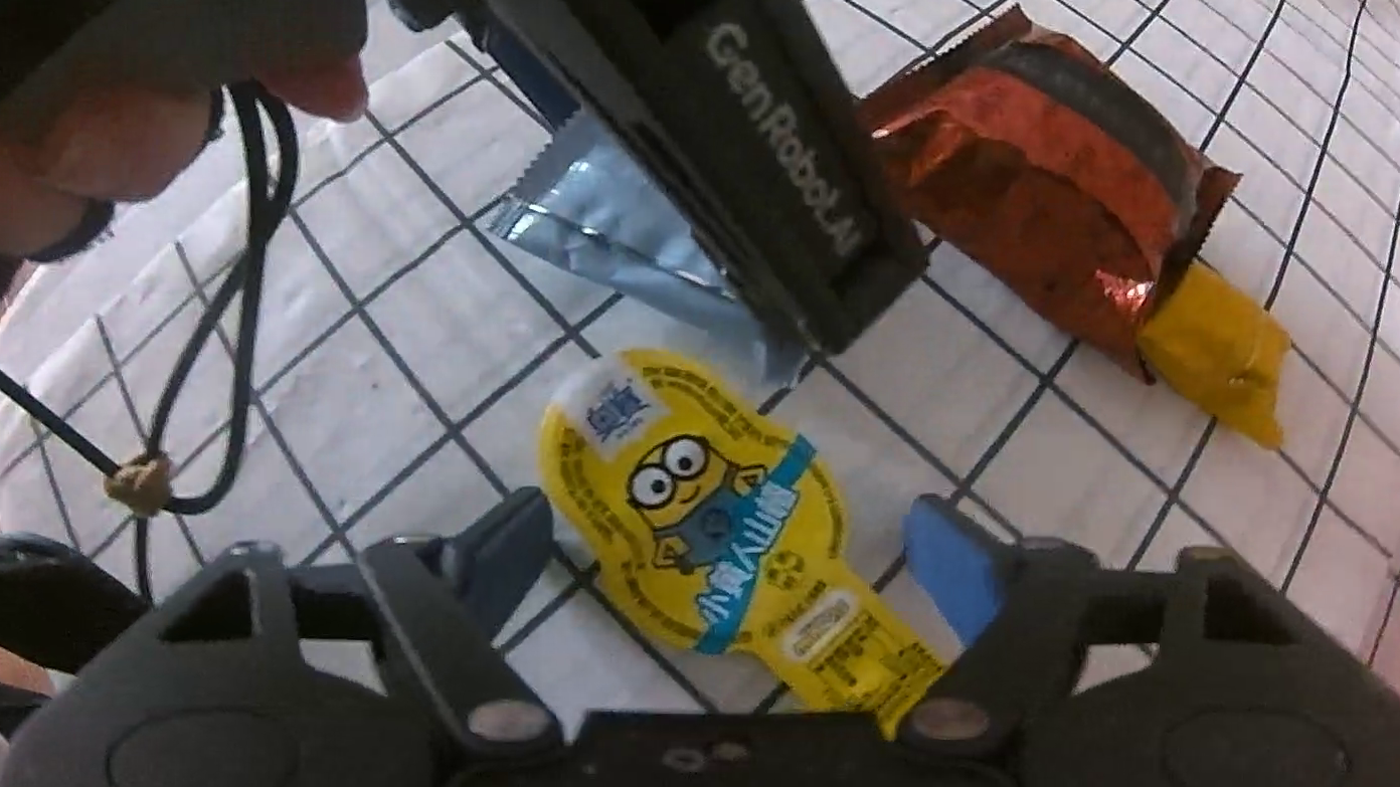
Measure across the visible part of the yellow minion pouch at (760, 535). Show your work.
True span ≈ 5.3 cm
Edge pixels: (624, 616), (838, 489)
Span in the image = √((838 - 624)² + (616 - 489)²) = 249 px
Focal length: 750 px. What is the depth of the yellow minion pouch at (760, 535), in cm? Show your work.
Depth = focal length × true span / span in the image = 750 × 5.3 / 249 = 16.0 cm
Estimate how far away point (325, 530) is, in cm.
15.7
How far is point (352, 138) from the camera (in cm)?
21.1
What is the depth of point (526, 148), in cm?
21.0
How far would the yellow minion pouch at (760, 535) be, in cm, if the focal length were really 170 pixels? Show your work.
Depth = focal length × true span / span in the image = 170 × 5.3 / 249 = 3.6 cm
